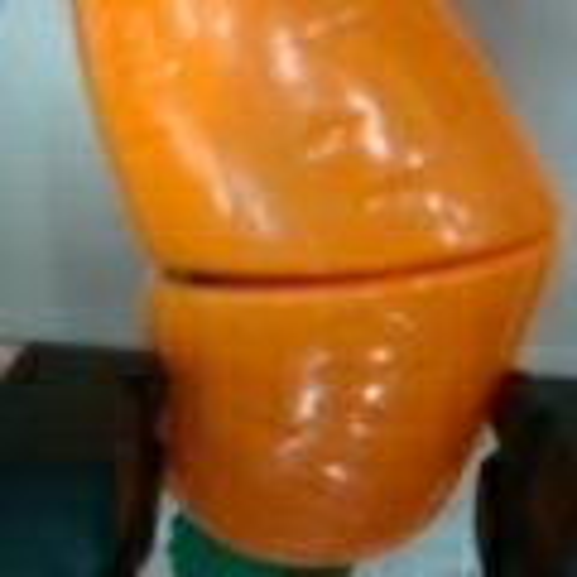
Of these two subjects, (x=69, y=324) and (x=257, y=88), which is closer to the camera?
(x=257, y=88)

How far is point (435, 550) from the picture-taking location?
0.319ft

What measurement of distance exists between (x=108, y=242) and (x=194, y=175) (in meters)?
0.04

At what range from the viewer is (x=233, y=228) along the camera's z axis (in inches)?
1.82

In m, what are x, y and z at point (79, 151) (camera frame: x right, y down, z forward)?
(-0.025, -0.017, 0.080)

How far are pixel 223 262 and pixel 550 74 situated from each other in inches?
1.89

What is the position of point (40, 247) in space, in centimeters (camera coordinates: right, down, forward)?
(-3.1, -0.7, 8.3)

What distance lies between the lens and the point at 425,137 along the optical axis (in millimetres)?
46

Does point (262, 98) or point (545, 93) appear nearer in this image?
point (262, 98)

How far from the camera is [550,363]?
0.09m

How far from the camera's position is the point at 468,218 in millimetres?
45

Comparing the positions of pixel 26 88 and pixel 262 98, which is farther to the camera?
pixel 26 88

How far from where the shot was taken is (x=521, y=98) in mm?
78

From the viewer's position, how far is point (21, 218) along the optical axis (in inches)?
3.22

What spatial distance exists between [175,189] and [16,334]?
0.05 m

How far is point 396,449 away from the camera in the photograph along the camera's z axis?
5.1 cm

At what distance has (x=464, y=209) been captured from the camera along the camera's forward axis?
0.04m

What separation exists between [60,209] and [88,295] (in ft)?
0.03

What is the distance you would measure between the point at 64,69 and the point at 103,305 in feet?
0.09

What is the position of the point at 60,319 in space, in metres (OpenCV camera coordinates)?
(-0.029, 0.001, 0.085)
